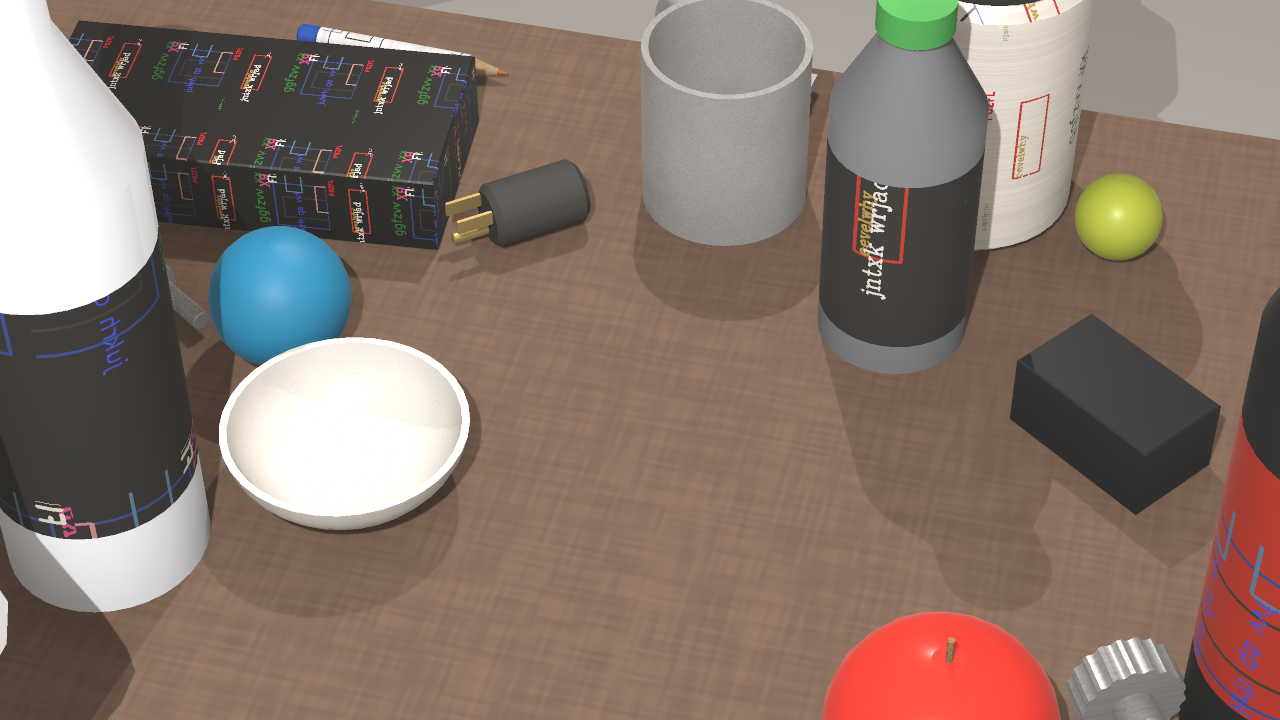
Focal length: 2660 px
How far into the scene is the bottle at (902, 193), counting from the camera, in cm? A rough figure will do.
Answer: In camera coordinates, the bottle at (902, 193) has a depth of 100 centimeters.
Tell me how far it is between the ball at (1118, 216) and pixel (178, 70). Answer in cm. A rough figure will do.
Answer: Straight-line distance, the ball at (1118, 216) to pixel (178, 70): 41 centimeters.
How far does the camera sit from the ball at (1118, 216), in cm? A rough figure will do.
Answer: Measured from the camera, the ball at (1118, 216) is 109 centimeters away.
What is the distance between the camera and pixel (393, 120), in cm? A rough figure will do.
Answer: Measured from the camera, pixel (393, 120) is 113 centimeters away.
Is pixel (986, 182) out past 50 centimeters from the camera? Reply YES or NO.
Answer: YES
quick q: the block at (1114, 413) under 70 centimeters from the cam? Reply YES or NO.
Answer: NO
